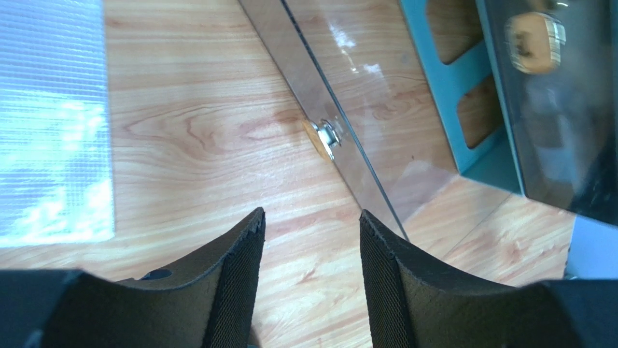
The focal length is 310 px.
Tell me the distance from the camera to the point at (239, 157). 25.9 centimeters
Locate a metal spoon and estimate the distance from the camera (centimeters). metal spoon not visible
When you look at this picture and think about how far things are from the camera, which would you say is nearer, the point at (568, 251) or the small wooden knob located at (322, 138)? the small wooden knob located at (322, 138)
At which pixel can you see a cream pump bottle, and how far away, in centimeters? cream pump bottle not visible
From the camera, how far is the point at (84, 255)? 22.8 centimeters
